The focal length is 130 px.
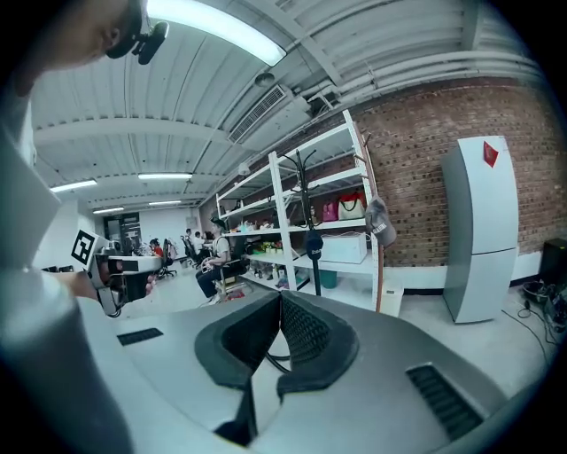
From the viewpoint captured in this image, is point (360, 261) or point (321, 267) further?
point (321, 267)

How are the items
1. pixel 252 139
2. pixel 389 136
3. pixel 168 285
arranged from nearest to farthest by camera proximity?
pixel 389 136, pixel 252 139, pixel 168 285

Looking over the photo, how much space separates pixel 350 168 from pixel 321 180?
0.755 meters

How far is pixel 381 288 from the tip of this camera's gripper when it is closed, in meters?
1.094

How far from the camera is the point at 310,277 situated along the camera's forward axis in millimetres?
1809

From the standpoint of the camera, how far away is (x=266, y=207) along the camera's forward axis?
2.683m

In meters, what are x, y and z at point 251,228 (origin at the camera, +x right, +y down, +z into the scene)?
(-0.529, 0.084, 2.436)

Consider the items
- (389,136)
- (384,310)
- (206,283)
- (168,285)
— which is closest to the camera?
(384,310)

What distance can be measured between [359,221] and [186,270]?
5.221 metres

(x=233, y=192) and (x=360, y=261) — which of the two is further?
(x=233, y=192)

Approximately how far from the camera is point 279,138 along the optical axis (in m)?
2.217

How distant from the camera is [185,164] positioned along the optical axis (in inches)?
112.70

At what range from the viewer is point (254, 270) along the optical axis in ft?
8.058

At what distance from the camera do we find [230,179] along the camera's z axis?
3773 millimetres

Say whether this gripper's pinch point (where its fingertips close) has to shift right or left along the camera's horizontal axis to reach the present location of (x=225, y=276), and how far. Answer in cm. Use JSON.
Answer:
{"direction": "left", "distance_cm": 84.5}

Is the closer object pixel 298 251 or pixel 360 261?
pixel 360 261

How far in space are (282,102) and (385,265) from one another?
255.0 cm

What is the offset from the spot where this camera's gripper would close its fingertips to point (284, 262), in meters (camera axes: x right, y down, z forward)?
(0.072, 0.463, 1.617)

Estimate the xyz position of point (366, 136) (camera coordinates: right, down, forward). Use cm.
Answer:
(112.9, -113.3, 139.2)

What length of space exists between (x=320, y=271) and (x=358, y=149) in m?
1.418

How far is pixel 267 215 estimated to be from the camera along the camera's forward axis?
283.9 cm

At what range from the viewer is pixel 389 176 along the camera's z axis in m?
1.306

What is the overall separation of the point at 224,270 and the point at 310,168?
2.099m

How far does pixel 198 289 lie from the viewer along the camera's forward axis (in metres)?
2.418

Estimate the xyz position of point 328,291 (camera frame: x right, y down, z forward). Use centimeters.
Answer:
(61.0, 85.2, 153.3)

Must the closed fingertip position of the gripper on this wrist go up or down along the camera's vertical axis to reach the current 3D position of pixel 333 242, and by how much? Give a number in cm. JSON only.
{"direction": "down", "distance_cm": 13.9}

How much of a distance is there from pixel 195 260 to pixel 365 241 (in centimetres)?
495.2
